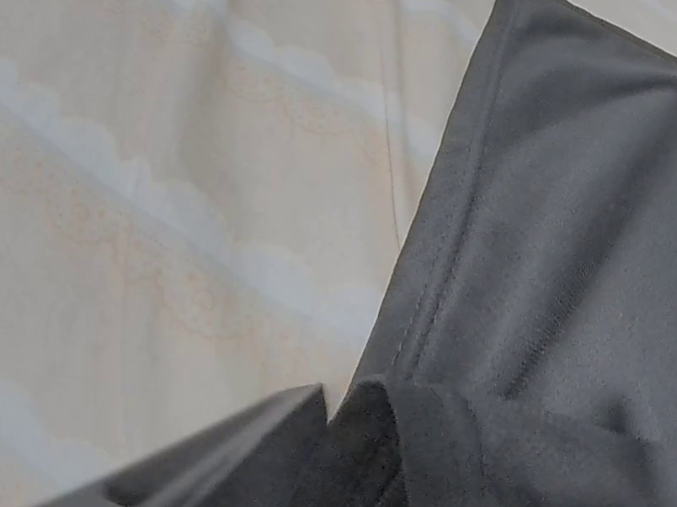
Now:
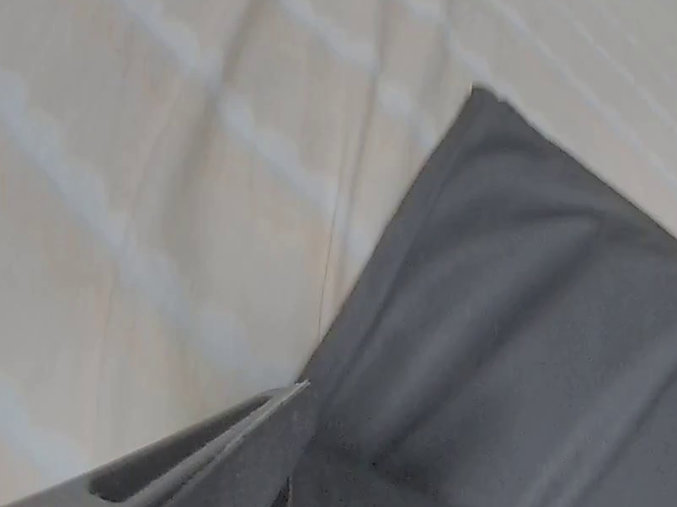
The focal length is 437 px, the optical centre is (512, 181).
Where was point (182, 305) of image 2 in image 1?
[219, 243]
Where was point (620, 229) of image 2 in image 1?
out of view
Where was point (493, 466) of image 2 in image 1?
[655, 367]
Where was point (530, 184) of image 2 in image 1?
[594, 59]
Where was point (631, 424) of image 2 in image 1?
out of view
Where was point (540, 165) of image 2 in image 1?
[597, 40]
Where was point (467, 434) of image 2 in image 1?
[614, 332]
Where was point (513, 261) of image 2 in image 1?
[602, 134]
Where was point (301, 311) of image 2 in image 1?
[370, 224]
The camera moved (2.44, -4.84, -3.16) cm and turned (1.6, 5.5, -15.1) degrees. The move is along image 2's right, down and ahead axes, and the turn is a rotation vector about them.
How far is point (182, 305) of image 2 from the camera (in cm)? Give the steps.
Same point in image 1: (219, 243)
Lens distortion: too large to triangulate
Depth by eye ≈ 13.2 cm
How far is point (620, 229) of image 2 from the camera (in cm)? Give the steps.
Same point in image 1: out of view, so can't triangulate
Depth by eye ≈ 28.3 cm
